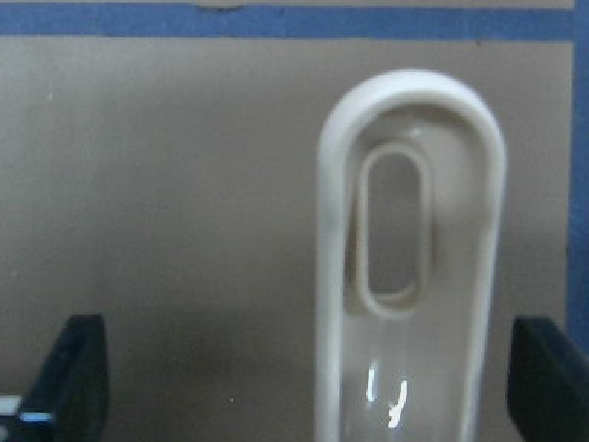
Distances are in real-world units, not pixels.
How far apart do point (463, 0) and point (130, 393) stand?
15.4 cm

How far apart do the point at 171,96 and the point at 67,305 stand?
0.071m

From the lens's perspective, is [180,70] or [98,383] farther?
[180,70]

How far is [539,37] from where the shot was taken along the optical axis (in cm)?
20.9

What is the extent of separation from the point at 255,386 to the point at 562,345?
108mm

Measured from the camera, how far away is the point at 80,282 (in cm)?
21.4

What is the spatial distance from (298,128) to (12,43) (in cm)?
8.8

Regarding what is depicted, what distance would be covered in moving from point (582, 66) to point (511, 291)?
0.228ft

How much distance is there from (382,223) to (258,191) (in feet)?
0.125

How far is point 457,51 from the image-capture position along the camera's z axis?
0.684 feet

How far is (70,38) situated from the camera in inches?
8.06

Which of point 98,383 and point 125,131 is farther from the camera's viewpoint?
point 125,131

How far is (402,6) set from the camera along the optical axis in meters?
0.206

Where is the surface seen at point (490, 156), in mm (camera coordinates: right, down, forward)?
(57, -19, 211)

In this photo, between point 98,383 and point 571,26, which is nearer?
point 98,383

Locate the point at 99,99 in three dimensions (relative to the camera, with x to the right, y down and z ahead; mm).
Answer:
(-58, -36, 207)

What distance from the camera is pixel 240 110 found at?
0.686 ft

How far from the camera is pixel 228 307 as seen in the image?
8.53 inches

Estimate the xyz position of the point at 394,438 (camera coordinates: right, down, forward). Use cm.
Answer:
(3.0, 6.5, 22.0)

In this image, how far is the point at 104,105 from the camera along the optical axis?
208 mm

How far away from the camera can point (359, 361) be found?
21.8 centimetres
